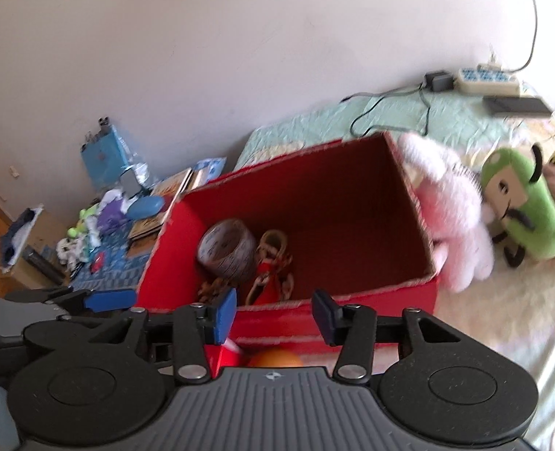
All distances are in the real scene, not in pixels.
Operator: Give me the direct distance from pixel (229, 112) to pixel (434, 49).
Robot: 587 millimeters
Operator: Depth comparison between pixel (229, 112) and pixel (455, 345): which is farther?
Robot: Pixel (229, 112)
Operator: Say the depth of pixel (130, 340).
Robot: 66 millimeters
Operator: Pixel (60, 259) nearer to the lens than pixel (246, 263)? Reply YES or NO.
Robot: NO
Operator: Checking: how far is pixel (130, 340) from pixel (246, 263)?
Robot: 304 millimeters
Operator: What depth would a depth sensor at the camera report for pixel (223, 30)?
Robot: 542 millimeters
Operator: Checking: how far is pixel (60, 259) from pixel (455, 345)?
Robot: 1218 millimeters
